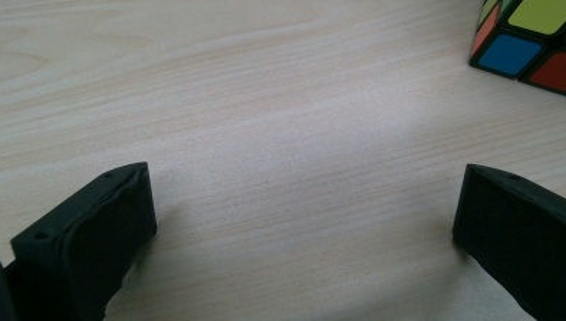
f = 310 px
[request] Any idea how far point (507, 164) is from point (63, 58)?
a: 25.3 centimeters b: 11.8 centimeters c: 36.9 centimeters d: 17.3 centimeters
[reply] d: 17.3 centimeters
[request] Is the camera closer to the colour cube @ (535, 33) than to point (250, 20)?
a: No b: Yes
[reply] b: Yes
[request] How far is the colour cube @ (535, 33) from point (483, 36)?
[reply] 1.6 centimeters
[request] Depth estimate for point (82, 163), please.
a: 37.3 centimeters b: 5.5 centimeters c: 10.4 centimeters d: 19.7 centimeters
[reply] c: 10.4 centimeters
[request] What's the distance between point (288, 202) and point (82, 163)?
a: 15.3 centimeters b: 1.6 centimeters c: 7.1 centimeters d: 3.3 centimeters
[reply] c: 7.1 centimeters
